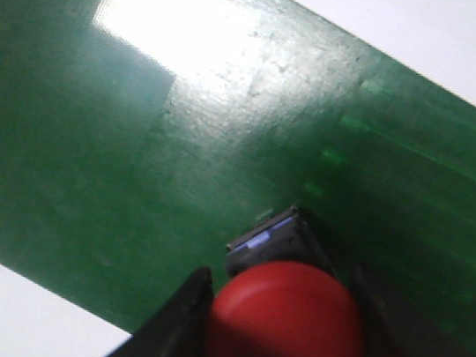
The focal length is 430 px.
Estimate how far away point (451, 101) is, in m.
0.165
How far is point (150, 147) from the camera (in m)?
0.170
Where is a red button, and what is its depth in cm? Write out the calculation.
Location: (285, 329)
Edges: (207, 332), (360, 332)
Span in the image = 360 - 207 = 153 px
Actual span ~ 3.3 cm
Distance from the camera = focal length * actual span / span in the image = 430 * 3.3 / 153 = 9.3 cm
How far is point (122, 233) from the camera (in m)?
0.174
